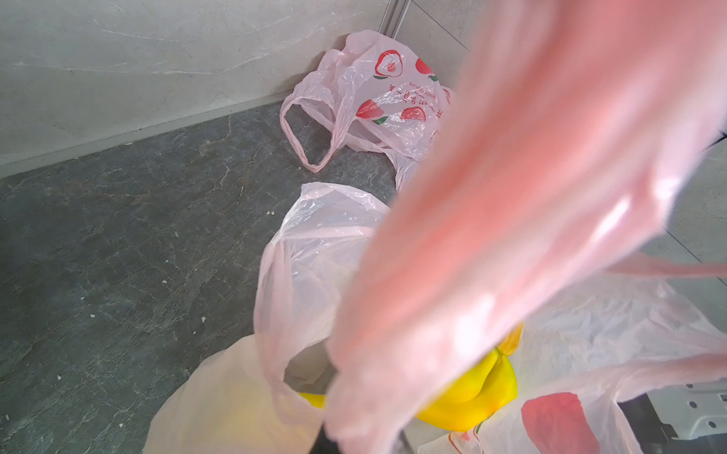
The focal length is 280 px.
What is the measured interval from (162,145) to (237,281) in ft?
0.826

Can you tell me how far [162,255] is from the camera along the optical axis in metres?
0.370

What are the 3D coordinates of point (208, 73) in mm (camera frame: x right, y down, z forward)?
(-271, -253, 466)

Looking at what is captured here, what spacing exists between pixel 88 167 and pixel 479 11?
2.471ft

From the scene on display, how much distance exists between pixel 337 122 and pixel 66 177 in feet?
1.360

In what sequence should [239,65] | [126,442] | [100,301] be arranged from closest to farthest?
[126,442]
[100,301]
[239,65]

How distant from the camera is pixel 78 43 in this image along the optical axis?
326 mm

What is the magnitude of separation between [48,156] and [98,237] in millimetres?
143

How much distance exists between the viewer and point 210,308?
1.192 feet

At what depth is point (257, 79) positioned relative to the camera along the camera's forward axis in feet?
1.784

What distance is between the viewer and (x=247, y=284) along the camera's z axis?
39.2 centimetres

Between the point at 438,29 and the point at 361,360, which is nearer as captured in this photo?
the point at 361,360

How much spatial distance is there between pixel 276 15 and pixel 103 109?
31.0 centimetres

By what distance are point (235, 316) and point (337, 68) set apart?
0.477 m

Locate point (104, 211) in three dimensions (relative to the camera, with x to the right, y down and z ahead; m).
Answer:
(-0.351, -0.020, 0.368)

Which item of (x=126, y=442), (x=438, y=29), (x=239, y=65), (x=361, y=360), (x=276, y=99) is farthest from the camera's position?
(x=438, y=29)

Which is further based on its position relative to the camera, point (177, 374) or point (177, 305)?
point (177, 305)

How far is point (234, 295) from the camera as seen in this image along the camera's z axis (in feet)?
1.247

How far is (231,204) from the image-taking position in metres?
0.435

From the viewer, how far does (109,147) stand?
40.8 centimetres

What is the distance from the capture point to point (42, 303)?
1.010ft

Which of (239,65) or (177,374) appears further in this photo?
(239,65)

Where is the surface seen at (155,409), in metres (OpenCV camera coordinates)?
(-0.223, 0.183, 0.304)
